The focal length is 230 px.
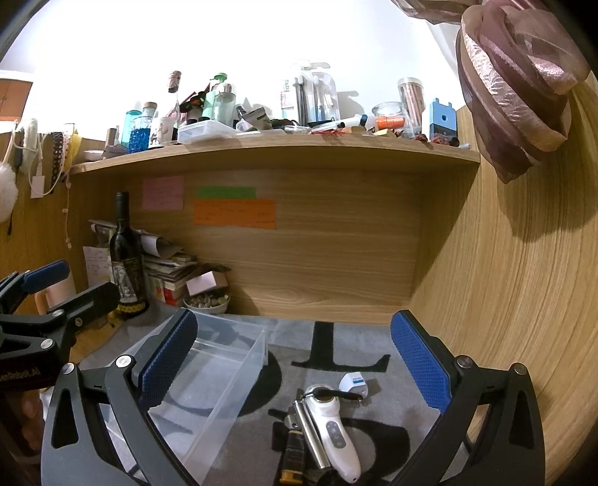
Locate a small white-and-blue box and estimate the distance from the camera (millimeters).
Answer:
[353,384], 262 millimeters

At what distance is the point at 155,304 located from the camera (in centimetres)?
42.5

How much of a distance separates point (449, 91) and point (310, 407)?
0.60 meters

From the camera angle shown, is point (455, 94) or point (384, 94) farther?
point (384, 94)

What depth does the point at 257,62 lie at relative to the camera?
1.456ft

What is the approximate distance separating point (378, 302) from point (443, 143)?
14.57 inches

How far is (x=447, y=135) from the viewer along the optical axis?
0.28 metres

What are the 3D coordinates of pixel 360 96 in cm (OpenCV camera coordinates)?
(14.2, -33.2, 43.8)

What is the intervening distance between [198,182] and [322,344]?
445mm

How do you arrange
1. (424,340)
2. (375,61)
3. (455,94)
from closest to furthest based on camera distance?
(424,340), (455,94), (375,61)

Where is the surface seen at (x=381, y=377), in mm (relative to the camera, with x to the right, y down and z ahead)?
(134, 215, 311)

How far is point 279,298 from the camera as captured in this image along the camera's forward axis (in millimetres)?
524

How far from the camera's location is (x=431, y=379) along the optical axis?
2.55 inches

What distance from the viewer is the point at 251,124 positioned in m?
0.25

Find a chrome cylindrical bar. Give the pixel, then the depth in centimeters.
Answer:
(312, 434), 19.6 centimeters

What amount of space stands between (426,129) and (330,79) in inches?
8.98

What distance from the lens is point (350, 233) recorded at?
18.90 inches

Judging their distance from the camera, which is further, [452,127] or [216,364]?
[216,364]

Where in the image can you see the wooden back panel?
[336,254]

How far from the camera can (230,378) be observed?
0.985 feet
